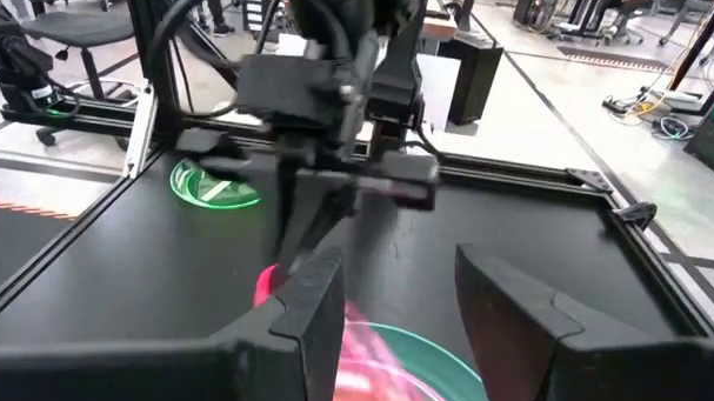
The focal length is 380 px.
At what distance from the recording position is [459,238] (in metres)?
0.52

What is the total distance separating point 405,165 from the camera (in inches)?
9.62

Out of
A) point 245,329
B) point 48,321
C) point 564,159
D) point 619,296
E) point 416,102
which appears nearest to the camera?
point 245,329

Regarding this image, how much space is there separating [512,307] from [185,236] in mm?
456

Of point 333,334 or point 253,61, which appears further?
point 253,61

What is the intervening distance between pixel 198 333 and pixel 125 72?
2.88m

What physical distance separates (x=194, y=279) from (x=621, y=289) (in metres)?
0.51

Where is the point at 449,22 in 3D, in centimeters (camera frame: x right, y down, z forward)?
(43.0, -82.1, 176.3)

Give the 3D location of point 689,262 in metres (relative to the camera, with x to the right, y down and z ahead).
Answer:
(1.657, 0.311, 1.864)

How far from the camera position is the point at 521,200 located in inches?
24.14

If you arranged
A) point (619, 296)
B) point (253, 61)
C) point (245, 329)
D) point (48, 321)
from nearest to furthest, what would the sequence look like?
point (245, 329)
point (253, 61)
point (48, 321)
point (619, 296)

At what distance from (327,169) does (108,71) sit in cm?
303.4

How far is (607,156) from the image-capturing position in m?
2.74

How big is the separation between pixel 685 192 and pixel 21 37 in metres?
3.26

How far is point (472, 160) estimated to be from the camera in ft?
2.18

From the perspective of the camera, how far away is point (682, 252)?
192.7cm

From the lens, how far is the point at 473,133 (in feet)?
9.06

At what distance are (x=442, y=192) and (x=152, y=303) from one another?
1.400 ft

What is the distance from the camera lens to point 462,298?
0.316ft

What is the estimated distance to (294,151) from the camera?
246mm

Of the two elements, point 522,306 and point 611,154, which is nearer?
point 522,306

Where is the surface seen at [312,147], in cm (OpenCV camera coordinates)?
(-2.9, -3.4, 24.6)

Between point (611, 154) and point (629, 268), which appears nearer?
point (629, 268)
